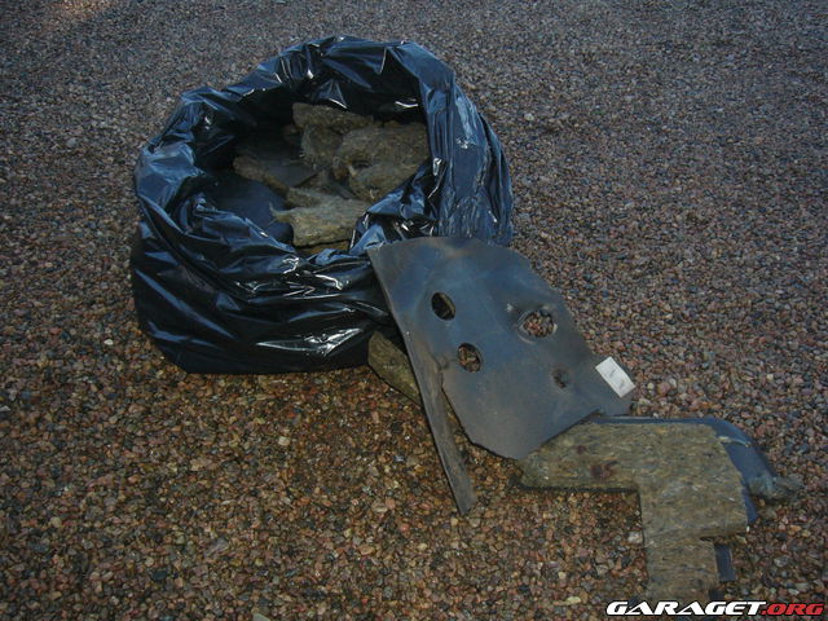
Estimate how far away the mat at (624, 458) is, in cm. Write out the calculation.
Edge pixels: (519, 479), (743, 481)
Actual span: about 32.2 cm
Span in pixels = sqrt((743 - 519)^2 + (481 - 479)^2) = 224 px
Focal length: about 840 px
Distance from the camera = focal length * actual span / span in pixels = 840 * 32.2 / 224 = 120.8 cm
